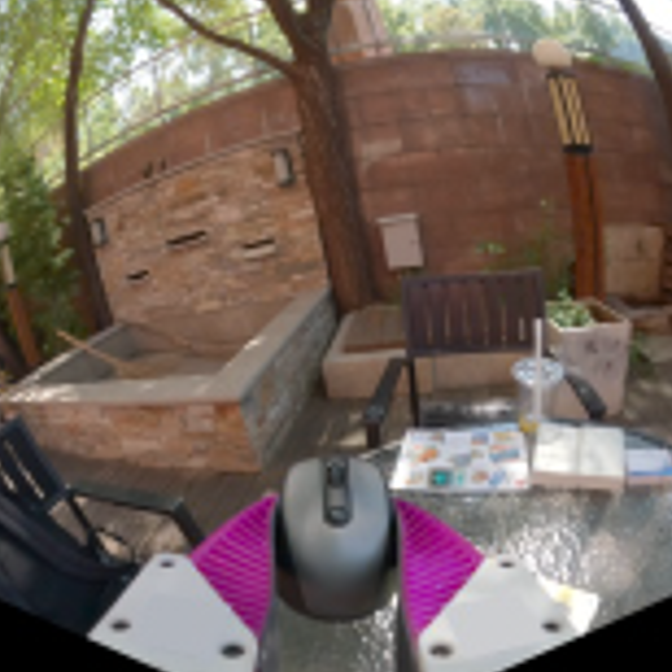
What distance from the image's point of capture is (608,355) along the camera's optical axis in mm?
1468

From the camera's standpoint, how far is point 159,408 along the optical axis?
5.779 feet

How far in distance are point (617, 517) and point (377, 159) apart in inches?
126.29

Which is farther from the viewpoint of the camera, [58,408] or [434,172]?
[434,172]

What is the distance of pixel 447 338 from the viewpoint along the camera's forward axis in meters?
1.212

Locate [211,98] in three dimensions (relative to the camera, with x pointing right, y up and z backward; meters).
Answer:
(-1.229, 2.415, -3.133)

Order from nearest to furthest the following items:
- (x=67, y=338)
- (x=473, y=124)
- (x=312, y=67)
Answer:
(x=312, y=67) < (x=473, y=124) < (x=67, y=338)

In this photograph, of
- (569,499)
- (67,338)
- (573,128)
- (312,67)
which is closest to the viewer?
(569,499)

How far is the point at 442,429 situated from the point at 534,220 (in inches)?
118.08

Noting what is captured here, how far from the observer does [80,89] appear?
10.632ft

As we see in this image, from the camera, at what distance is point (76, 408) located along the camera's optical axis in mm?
1964

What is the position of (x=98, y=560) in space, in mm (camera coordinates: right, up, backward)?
(-604, -555, -691)

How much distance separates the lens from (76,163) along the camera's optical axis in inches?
131.84

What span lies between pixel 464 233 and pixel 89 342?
3.822 m

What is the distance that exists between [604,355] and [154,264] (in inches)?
150.81

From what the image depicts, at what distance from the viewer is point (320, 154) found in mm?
2763

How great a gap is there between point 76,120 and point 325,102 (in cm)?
315.1

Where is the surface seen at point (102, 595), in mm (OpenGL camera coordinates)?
(-590, -639, -643)

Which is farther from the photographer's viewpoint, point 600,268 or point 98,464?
point 98,464

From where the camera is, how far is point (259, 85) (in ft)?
9.694

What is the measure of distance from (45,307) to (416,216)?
12.745ft

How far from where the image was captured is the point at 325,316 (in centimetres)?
298.4

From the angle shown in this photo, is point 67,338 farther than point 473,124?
Yes
